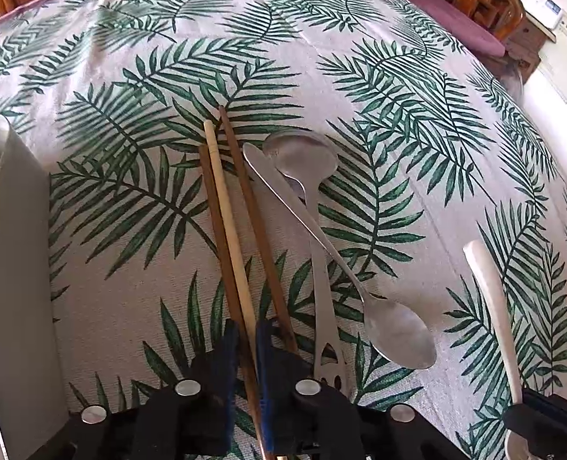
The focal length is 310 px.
Q1. distance camera the spot at (103,62)
Measure in cm.
A1. roughly 19.9 cm

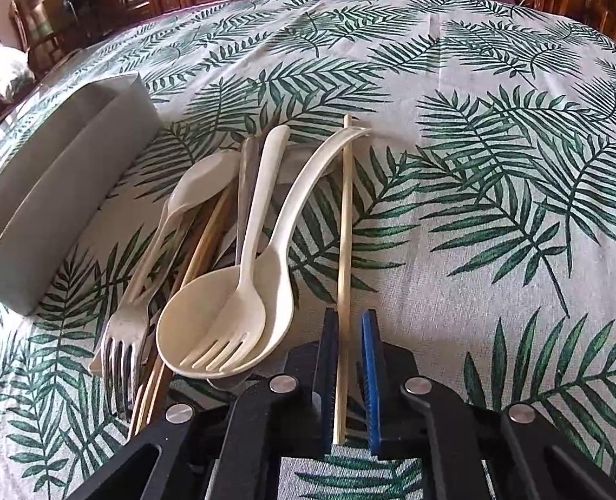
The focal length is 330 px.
Q2. distance camera the spot at (576,64)
Measure in cm.
A2. roughly 23.7 cm

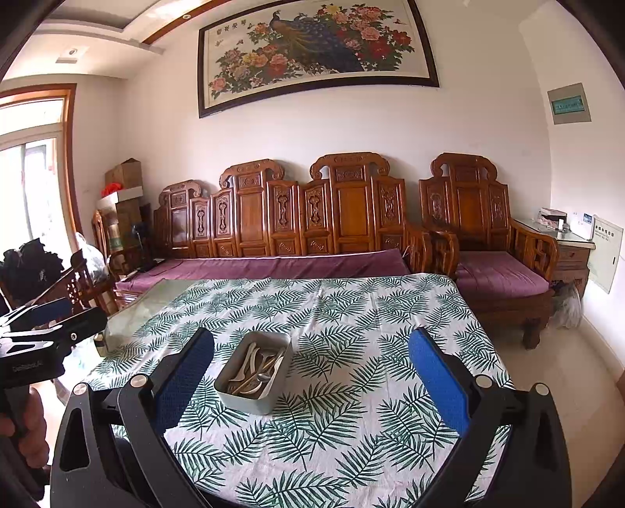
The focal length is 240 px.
Q3. distance camera the spot at (184,256)
Measure in cm.
A3. roughly 183.4 cm

